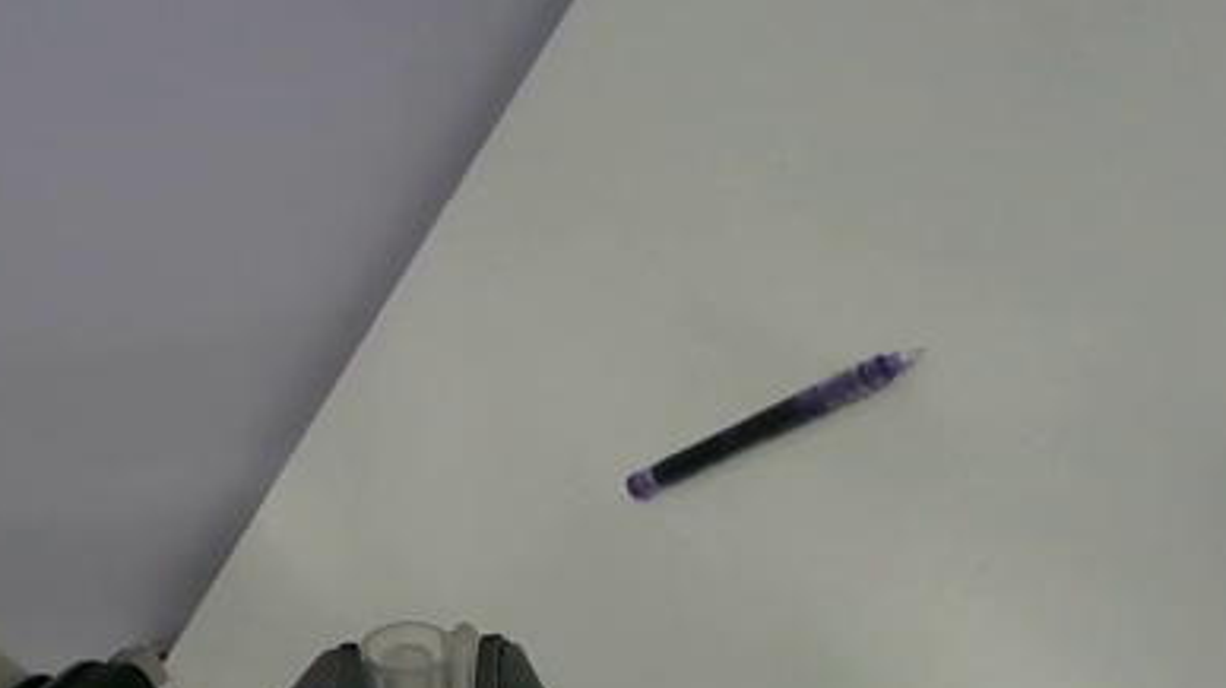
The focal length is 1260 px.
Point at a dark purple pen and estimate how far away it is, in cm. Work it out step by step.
Location: (774, 420)
Opposite edges: (629, 493), (916, 353)
Size in the image = √((916 − 629)² + (493 − 353)²) = 319 px
Real size ≈ 11.6 cm
Depth = focal length × real size / size in the image = 1260 × 11.6 / 319 = 45.8 cm
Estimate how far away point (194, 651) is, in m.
0.705
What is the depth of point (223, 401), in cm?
71.5
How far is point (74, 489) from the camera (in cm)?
70.2
